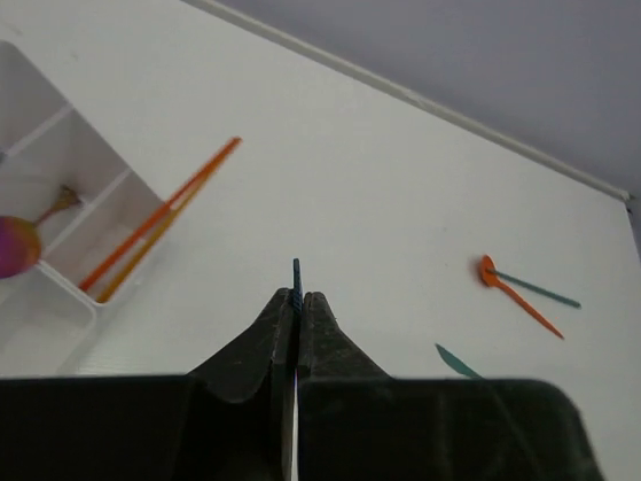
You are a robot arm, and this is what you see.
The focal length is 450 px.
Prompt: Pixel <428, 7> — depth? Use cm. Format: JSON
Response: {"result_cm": 57.2}

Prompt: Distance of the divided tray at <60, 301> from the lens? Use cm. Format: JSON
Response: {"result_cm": 30.7}

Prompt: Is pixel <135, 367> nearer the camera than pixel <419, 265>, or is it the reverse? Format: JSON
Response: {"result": "pixel <135, 367>"}

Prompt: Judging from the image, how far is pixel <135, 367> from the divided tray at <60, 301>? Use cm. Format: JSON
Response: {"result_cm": 8.5}

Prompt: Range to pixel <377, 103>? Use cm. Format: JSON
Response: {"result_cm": 63.1}

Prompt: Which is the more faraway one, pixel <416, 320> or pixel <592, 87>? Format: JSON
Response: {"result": "pixel <592, 87>"}

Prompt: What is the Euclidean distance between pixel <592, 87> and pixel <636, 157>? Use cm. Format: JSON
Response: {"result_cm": 22.1}

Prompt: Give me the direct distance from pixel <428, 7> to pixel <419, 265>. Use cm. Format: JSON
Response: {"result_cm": 32.7}

